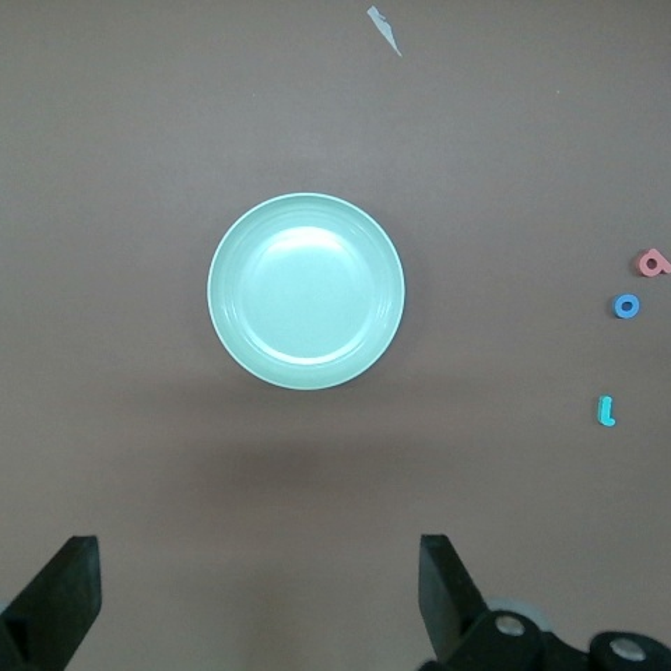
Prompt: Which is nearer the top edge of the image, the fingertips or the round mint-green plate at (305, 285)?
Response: The round mint-green plate at (305, 285) is closer to the top edge than the fingertips.

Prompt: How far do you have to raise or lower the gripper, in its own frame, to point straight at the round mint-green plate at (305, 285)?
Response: Go 85 millimetres up.

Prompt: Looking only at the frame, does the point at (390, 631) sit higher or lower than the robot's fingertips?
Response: In the frame, the point at (390, 631) appears lower than the robot's fingertips.

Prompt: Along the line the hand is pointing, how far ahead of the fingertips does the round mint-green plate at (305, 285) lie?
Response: 407 millimetres ahead.

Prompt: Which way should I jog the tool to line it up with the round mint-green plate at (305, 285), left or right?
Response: Right, as far as I can tell.

